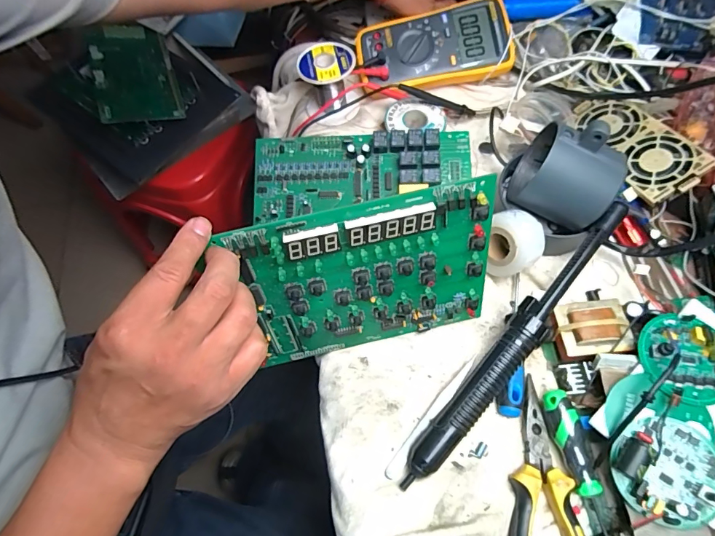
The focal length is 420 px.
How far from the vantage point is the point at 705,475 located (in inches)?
11.73

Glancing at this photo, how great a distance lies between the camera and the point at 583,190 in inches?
14.77

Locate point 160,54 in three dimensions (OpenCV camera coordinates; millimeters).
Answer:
(-326, -352, 694)

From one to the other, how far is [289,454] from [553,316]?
0.48m

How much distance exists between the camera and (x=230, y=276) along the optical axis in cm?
25.0

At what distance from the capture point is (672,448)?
1.007 feet

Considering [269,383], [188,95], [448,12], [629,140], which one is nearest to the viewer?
[629,140]

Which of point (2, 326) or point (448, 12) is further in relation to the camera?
point (448, 12)

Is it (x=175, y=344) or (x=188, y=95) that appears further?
(x=188, y=95)

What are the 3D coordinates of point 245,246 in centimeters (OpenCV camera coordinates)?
(-7.7, -1.5, 28.8)

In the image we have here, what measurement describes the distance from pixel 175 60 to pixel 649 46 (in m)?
0.69

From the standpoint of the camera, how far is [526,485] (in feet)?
1.06

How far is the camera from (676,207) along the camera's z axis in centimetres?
44.9

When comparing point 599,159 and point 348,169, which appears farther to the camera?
point 348,169

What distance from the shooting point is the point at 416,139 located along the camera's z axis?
42.9cm

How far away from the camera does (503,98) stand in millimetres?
502

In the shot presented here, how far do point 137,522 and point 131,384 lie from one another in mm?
197

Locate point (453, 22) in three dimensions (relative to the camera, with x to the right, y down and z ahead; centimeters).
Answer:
(11.2, -28.7, 49.1)

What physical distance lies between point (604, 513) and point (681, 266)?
0.833 feet

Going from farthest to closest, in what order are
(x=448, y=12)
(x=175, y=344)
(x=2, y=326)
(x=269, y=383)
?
(x=269, y=383), (x=448, y=12), (x=2, y=326), (x=175, y=344)

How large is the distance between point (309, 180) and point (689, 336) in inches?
14.38

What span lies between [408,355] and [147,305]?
23.2 centimetres

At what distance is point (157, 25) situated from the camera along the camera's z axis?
2.385 feet
